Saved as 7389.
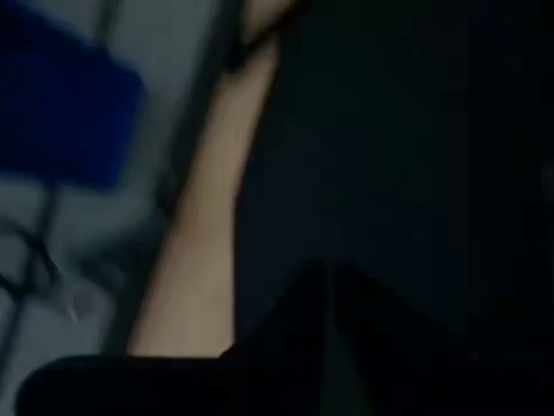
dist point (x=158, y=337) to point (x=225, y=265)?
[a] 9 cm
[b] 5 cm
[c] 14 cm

[a] 9 cm

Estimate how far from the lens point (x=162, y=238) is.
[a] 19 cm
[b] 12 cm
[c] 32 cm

[c] 32 cm

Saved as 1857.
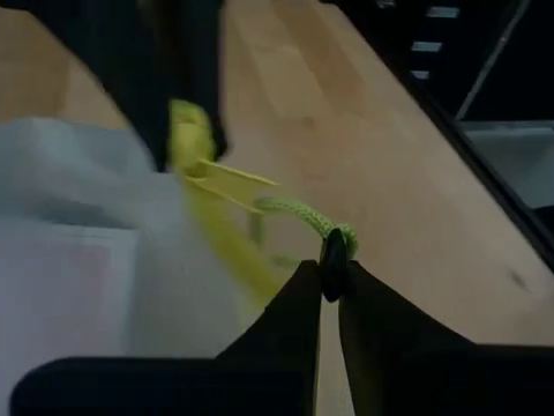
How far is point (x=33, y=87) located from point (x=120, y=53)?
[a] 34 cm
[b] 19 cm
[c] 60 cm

[b] 19 cm

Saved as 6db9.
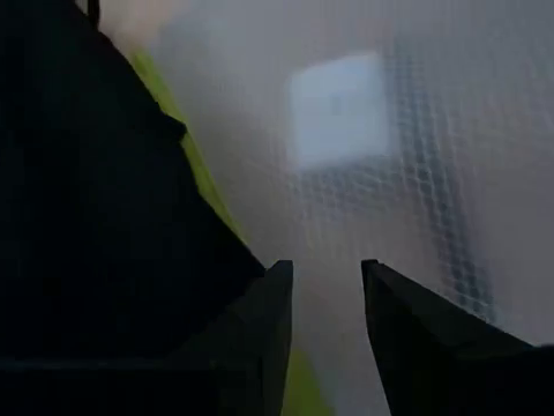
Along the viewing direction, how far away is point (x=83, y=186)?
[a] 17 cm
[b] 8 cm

[a] 17 cm

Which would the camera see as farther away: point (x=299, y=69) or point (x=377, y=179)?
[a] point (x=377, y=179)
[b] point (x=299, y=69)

[b] point (x=299, y=69)

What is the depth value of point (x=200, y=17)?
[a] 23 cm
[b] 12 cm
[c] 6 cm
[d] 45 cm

[a] 23 cm

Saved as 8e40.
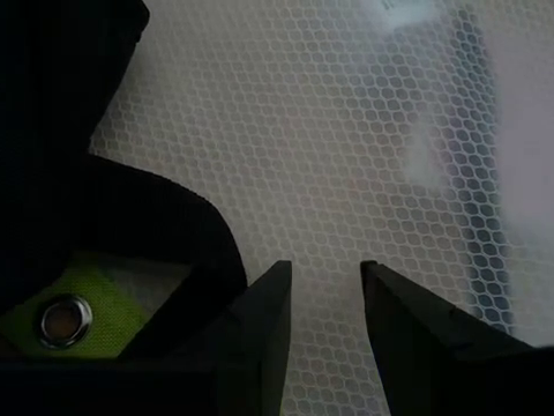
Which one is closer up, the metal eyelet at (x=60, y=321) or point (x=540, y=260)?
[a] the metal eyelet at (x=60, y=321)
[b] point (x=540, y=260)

[a] the metal eyelet at (x=60, y=321)

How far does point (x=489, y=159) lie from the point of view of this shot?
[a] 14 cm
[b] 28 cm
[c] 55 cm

[a] 14 cm

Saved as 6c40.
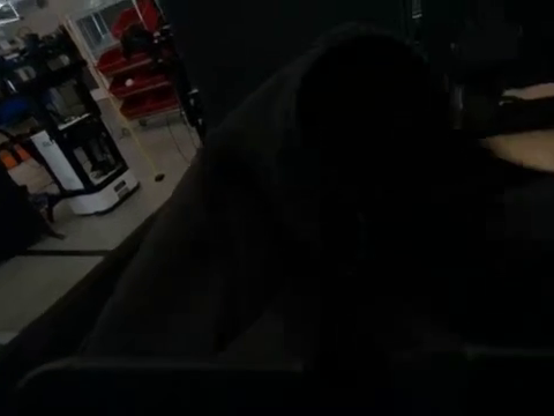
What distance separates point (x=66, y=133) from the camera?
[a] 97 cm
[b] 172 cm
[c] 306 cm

[c] 306 cm

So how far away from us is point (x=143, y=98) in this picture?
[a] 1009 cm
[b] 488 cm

[b] 488 cm

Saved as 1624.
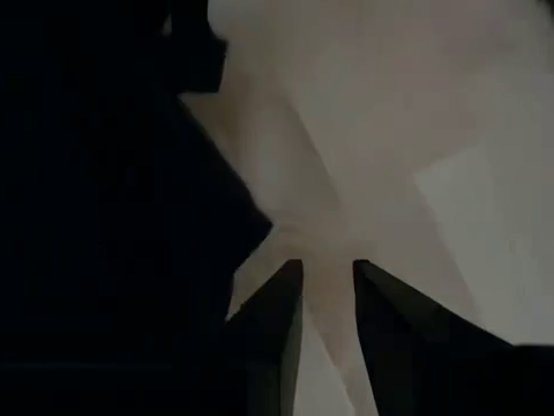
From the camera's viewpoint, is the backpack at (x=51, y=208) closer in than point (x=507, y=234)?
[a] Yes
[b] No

[a] Yes

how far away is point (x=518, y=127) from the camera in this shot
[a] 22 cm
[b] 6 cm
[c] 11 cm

[a] 22 cm

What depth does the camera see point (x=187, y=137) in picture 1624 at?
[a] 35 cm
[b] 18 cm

[b] 18 cm

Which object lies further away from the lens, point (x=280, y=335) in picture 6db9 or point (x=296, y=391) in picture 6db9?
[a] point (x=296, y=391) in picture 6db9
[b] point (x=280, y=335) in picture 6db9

[a] point (x=296, y=391) in picture 6db9

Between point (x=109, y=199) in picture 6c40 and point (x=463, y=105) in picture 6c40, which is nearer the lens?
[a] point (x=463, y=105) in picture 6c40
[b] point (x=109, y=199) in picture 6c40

[a] point (x=463, y=105) in picture 6c40

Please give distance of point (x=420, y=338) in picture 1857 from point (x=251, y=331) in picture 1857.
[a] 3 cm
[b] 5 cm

[a] 3 cm

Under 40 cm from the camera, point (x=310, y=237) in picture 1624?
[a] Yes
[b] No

[a] Yes

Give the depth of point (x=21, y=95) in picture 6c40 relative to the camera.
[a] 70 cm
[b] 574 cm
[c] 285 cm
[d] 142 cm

[c] 285 cm

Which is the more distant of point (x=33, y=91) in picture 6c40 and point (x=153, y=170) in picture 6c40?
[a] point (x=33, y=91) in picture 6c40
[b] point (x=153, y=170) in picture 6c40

[b] point (x=153, y=170) in picture 6c40

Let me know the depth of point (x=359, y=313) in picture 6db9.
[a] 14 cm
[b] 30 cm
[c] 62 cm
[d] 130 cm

[a] 14 cm

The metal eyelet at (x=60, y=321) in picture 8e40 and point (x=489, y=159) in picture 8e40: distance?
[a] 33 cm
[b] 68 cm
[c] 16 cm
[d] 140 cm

[c] 16 cm

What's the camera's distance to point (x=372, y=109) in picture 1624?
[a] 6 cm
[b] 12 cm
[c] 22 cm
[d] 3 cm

[c] 22 cm

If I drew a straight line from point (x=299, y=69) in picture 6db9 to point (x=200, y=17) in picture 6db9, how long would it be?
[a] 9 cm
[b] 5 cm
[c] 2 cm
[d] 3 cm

[a] 9 cm

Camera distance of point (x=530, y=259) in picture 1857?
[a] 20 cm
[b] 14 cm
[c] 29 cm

[a] 20 cm

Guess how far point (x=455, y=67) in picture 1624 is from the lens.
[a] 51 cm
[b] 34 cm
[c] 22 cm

[c] 22 cm

